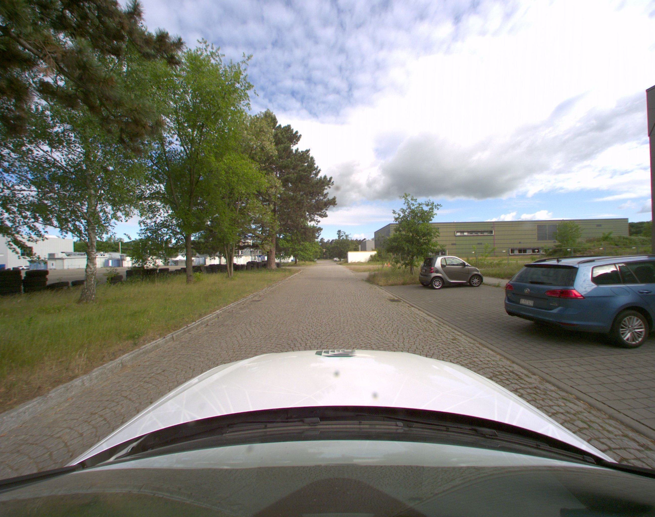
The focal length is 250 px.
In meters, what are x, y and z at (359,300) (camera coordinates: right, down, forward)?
(0.99, 1.56, 8.98)

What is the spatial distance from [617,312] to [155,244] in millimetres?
17306

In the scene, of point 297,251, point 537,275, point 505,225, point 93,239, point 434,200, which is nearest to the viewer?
point 537,275

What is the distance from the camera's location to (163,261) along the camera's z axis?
14.6 m

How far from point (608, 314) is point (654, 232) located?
1601 cm

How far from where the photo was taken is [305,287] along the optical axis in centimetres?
1312

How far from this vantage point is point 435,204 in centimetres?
1451

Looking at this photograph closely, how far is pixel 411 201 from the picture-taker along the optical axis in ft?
49.4

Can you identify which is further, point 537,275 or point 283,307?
point 283,307

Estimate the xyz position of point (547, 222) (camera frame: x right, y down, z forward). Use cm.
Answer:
(5945, -941, 6771)

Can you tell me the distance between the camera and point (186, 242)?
44.9ft

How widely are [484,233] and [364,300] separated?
234 ft

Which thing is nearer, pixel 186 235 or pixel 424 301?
pixel 424 301

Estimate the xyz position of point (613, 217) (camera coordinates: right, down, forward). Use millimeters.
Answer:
(78432, -10710, 68213)

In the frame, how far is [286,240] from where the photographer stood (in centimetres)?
5077

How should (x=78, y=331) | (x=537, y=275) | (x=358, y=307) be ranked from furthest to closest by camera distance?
(x=358, y=307), (x=537, y=275), (x=78, y=331)

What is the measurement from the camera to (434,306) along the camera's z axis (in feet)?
25.4

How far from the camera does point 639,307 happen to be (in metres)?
4.14

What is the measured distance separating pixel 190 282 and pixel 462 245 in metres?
70.0

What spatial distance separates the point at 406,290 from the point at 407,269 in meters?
8.00

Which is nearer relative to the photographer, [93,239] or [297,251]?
[93,239]

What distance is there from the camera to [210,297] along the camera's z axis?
8.49 meters

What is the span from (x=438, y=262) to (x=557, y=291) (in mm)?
7491
